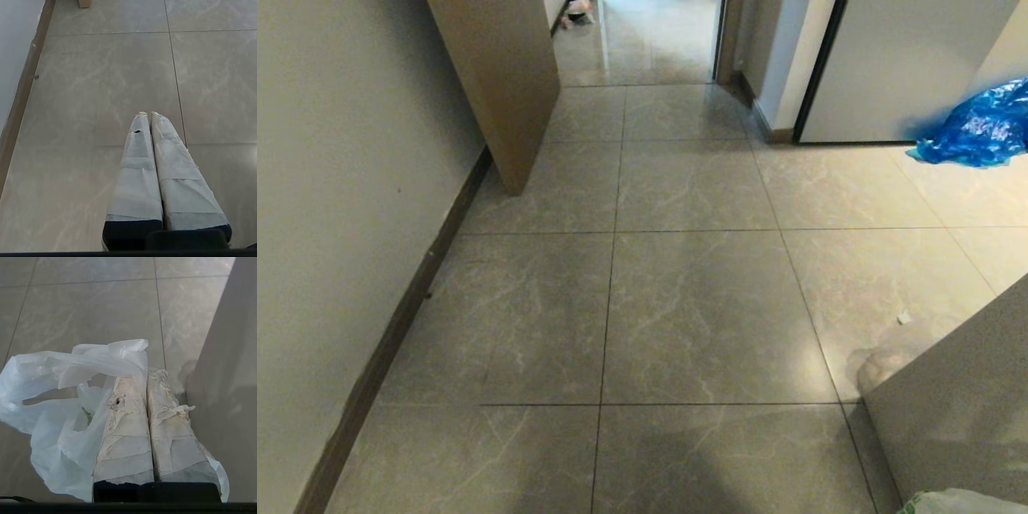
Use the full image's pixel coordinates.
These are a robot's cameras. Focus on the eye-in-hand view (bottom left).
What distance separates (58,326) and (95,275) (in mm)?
348

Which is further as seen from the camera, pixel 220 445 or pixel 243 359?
pixel 220 445

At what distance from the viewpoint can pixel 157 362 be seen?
2.755ft

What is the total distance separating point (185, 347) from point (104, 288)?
18.75 inches

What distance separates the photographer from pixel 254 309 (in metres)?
0.31

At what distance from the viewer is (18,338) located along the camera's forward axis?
0.92 metres

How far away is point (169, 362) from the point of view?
32.92 inches

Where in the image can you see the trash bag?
[53,407]

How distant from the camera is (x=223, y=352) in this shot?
16.78 inches

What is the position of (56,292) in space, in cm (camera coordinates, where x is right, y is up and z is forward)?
(-33.4, 42.9, 105.3)

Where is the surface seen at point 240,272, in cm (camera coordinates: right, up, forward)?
(16.7, 16.9, 34.7)

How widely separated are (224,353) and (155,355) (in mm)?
439

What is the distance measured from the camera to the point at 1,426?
739 mm

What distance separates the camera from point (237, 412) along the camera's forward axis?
1.226 ft

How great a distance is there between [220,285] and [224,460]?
0.86 metres

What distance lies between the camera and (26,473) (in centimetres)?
65.9

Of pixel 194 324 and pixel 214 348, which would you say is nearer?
pixel 214 348

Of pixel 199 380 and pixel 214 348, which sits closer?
pixel 214 348
